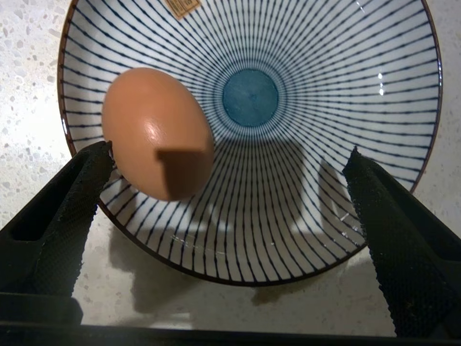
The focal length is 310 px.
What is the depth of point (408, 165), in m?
0.15
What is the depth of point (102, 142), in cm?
12.0
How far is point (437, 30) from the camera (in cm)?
18.5
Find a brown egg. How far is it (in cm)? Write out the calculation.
Pixel: (156, 128)
Edges: (129, 69), (186, 198)
Apparent span = √((186 − 129)² + (198 − 69)²) = 141 px
True span ≈ 5.7 cm
Distance from the camera = focal length × true span / apparent span = 310 × 5.7 / 141 = 12.5 cm
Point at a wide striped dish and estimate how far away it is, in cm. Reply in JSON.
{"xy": [309, 75], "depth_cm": 16.2}
